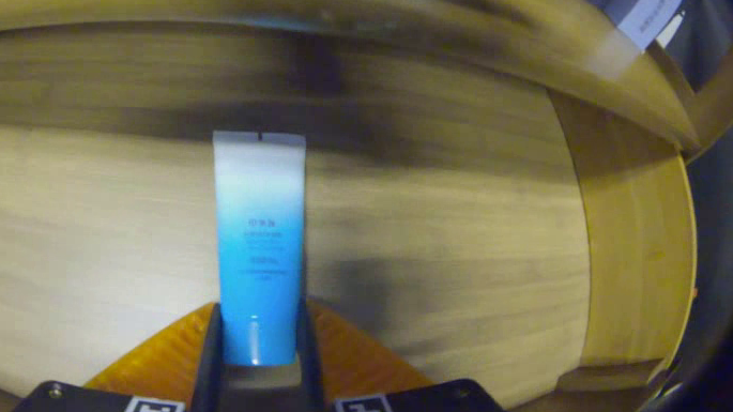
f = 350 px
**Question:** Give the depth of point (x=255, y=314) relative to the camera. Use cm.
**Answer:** 13.9

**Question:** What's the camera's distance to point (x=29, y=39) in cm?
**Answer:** 13.8

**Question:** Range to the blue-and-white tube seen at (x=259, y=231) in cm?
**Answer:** 14.6

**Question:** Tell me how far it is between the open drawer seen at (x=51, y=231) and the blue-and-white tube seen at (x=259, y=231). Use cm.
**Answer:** 10.8

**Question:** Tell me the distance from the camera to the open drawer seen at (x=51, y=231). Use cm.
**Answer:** 12.0

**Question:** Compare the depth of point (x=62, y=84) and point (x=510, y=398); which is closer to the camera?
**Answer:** point (x=62, y=84)

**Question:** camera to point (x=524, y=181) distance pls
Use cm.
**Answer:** 23.3

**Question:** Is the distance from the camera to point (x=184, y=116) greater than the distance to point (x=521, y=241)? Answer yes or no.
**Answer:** No

